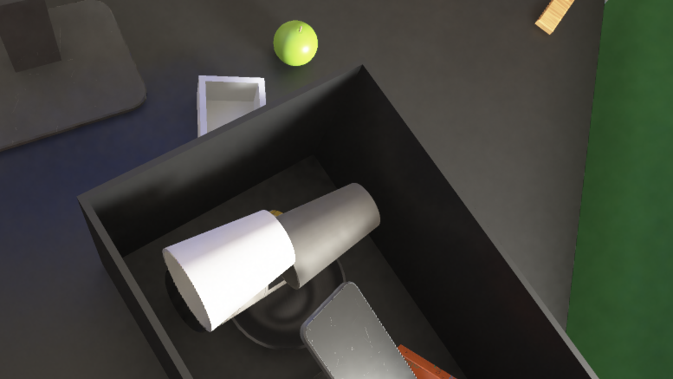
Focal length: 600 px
Camera distance of the cup located at (229, 265)?
19.2 in
The spot at (397, 364): more than 10 in from the lens or not?
yes
How far away does the spot at (417, 112) sit from the point where this was shot?
33.9 in
Camera-to-spot at (443, 178) range?
22.6 in
what is distance of the spot at (591, 253) to the camera
39.8 in
Pick the farther one: the spot at (320, 167) or the spot at (300, 245).
the spot at (320, 167)
Say the depth of the spot at (316, 285).
28.3 in
